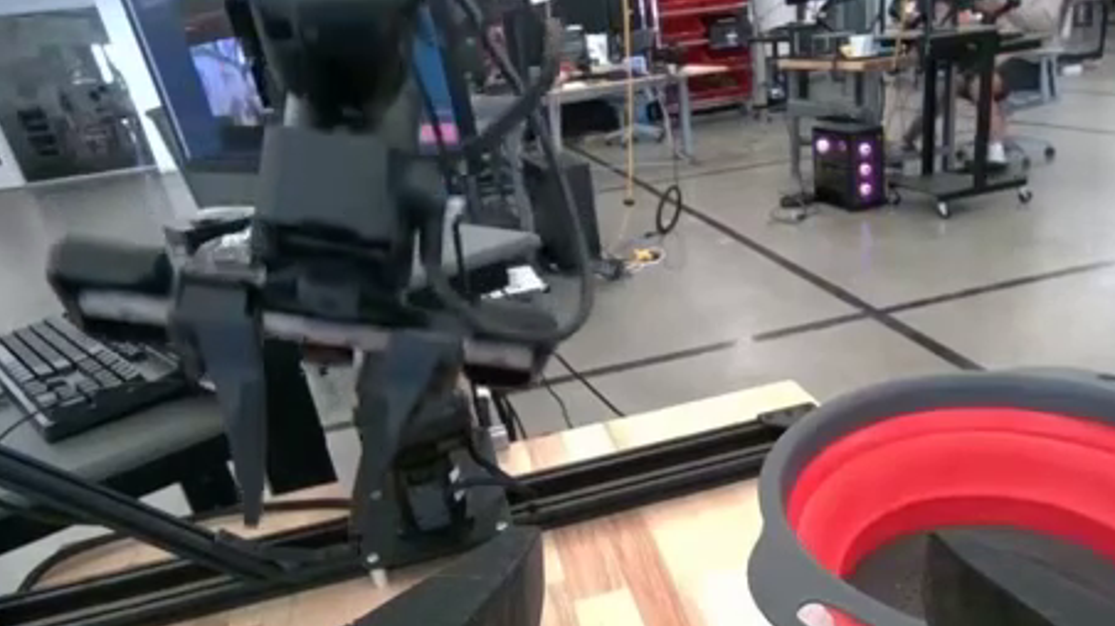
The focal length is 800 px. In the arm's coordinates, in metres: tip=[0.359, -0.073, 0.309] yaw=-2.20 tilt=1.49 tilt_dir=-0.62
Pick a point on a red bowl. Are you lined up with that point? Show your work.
Red bowl: pixel (1059, 526)
Going straight down, the gripper lands: below the picture
Gap right in the picture ≈ 0.164 m
Gap up in the picture ≈ 0.230 m
Picture right, in the arm's axes = (cos(yaw), sin(yaw)) = (cos(-2.20), sin(-2.20)) = (-0.589, -0.808)
Picture up, in the arm's axes = (-sin(yaw), cos(yaw)) = (0.808, -0.589)
Move = gap right × picture right + gap up × picture up = 0.164 × (-0.589, -0.808) + 0.230 × (0.808, -0.589) = (0.089, -0.268) m
New position = tip + move = (0.359, -0.073) + (0.089, -0.268) = (0.448, -0.341) m
Distance to move = √(0.089² + (-0.268)²) = 0.282 m
Lined up (within 0.02 m)? 0.282 ≥ 0.02, so no
